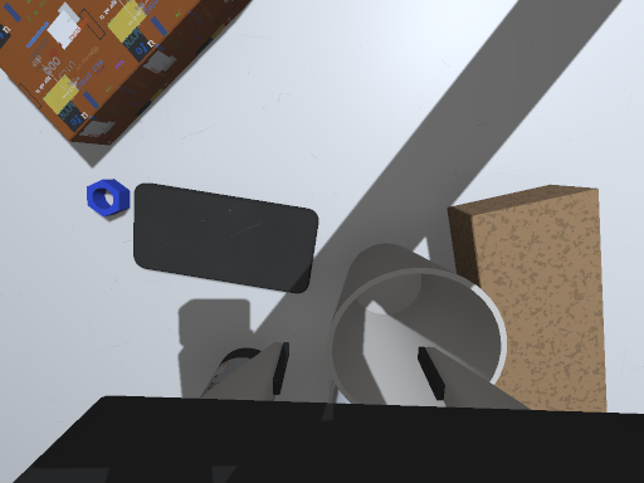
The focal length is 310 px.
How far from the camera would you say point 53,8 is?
0.616 ft

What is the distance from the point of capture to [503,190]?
0.24 meters

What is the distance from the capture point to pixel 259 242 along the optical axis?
0.25 metres

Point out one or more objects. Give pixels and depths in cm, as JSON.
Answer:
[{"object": "nut", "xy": [101, 200], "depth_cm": 25.1}, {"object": "box", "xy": [541, 289], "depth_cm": 20.7}, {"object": "cup", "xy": [406, 323], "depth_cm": 24.4}, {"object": "phone", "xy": [224, 238], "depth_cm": 25.0}]

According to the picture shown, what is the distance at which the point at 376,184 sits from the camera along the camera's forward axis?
24.2cm

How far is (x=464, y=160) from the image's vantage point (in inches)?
9.23

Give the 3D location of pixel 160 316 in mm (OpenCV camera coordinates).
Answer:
(-146, 68, 279)

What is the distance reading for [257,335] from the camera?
0.913 ft

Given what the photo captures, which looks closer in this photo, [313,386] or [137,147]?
[137,147]

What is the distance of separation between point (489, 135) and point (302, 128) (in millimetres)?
140

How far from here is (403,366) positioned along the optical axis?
20.6cm

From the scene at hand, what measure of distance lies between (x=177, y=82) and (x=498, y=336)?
270 millimetres

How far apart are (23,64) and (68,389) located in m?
0.28

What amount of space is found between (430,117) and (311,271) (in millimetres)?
150

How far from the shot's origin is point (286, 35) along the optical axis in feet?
0.72

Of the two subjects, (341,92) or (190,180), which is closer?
(341,92)

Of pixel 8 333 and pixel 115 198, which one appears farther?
pixel 8 333

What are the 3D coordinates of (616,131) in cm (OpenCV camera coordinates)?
(21.5, -8.0, 22.4)
